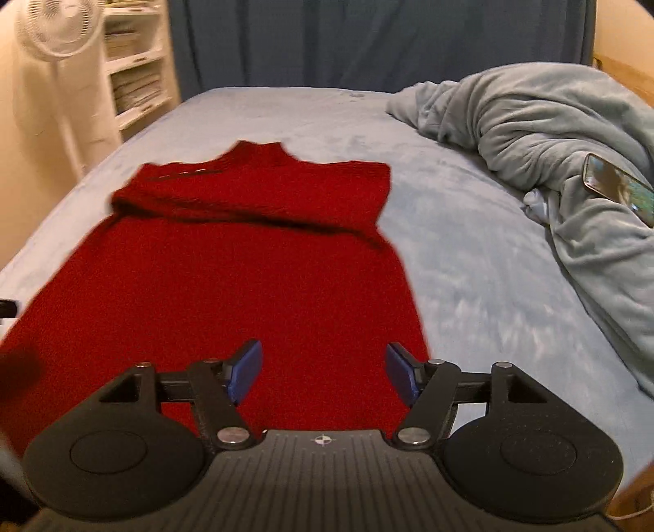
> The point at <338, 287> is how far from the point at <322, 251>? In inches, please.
2.3 in
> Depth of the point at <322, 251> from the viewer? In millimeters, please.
369 mm
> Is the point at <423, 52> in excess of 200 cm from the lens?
no
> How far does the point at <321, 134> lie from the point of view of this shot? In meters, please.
0.721 m
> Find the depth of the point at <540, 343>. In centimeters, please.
28.9 cm
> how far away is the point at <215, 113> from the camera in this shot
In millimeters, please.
876 mm
